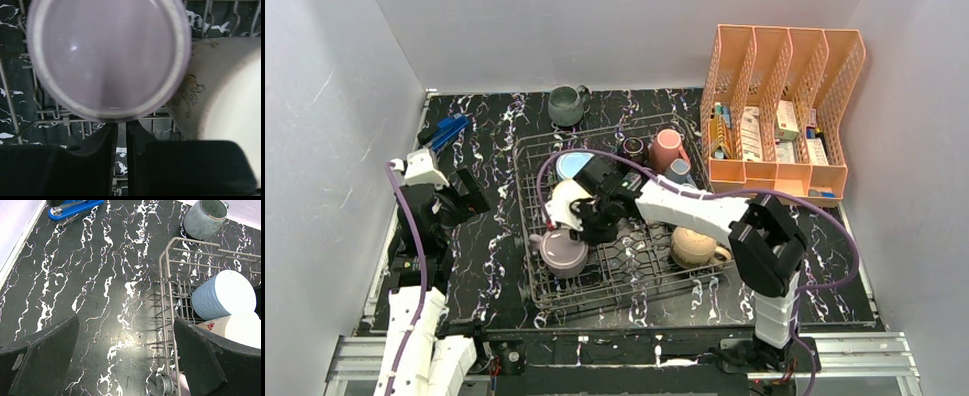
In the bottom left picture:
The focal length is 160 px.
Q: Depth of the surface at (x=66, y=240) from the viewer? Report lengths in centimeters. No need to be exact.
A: 38
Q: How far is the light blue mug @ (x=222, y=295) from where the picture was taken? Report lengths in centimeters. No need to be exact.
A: 30
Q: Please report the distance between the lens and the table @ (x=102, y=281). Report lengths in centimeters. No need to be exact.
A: 37
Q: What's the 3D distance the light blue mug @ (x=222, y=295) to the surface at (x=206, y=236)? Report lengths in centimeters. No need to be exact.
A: 22
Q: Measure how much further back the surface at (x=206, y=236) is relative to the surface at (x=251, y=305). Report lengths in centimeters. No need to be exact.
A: 13
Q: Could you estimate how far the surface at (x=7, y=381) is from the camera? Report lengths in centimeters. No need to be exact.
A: 6
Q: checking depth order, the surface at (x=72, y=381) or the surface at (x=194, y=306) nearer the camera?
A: surface at (x=72, y=381)
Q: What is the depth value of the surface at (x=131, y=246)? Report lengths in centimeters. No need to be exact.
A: 42
